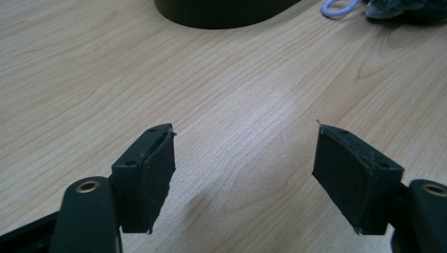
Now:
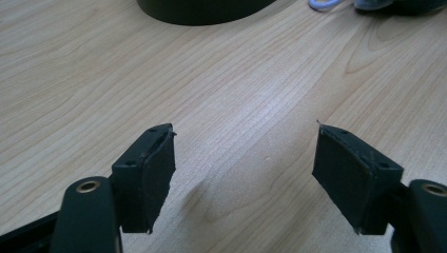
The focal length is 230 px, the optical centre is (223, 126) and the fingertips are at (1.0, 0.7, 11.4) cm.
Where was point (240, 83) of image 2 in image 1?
[256, 85]
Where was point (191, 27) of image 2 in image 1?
[207, 31]
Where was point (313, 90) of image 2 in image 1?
[326, 93]
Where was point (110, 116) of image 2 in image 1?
[130, 112]
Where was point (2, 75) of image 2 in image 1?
[28, 71]
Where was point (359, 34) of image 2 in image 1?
[370, 41]
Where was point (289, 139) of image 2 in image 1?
[303, 139]
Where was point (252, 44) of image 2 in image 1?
[267, 48]
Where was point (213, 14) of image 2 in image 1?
[229, 18]
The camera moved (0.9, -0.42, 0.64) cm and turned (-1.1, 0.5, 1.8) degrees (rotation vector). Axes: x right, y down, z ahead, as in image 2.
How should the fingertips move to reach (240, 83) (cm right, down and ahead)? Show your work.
In image 1: (256, 85)
Lens distortion: small
With the camera's turn undone = (256, 85) rotated by (1.1, -0.5, -1.8) degrees = (253, 79)
Shift in x = 253 - 240 = 13 px
Pixels from centre = 253 - 223 = 30 px
Depth = (focal length * move right - pixels from centre * move ahead) / shift = (230 * 0.9 - 30 * 0.64) / 13 = (207 - 19.2) / 13 = 187.8 / 13 = 14.4 cm
Right of the camera = (x - centre x) * depth / focal length = (240 - 223) * 14.4 / 230 = 1.1 cm
Down from the camera = (y - centre y) * depth / focal length = (83 - 126) * 14.4 / 230 = -2.7 cm
Offset = (right, down, depth) - fingertips = (1.1, -2.7, 14.4) - (1.0, 0.7, 11.4) = (0.1, -3.4, 3.0) cm
Between the fingers? no
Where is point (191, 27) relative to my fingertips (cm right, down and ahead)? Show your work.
In image 1: (207, 31)
Lens distortion: small
With the camera's turn undone = (207, 31) rotated by (1.1, -0.5, -1.8) degrees = (202, 26)
Shift in x = 202 - 191 = 11 px
Pixels from centre = 202 - 223 = -21 px
Depth = (focal length * move right - pixels from centre * move ahead) / shift = (230 * 0.9 - (-21) * 0.64) / 11 = (207 - (-13.44)) / 11 = 220.44 / 11 = 20.0 cm
Right of the camera = (x - centre x) * depth / focal length = (191 - 223) * 20.0 / 230 = -2.8 cm
Down from the camera = (y - centre y) * depth / focal length = (27 - 126) * 20.0 / 230 = -8.6 cm
Offset = (right, down, depth) - fingertips = (-2.8, -8.6, 20.0) - (1.0, 0.7, 11.4) = (-3.8, -9.3, 8.6) cm
Between the fingers? no
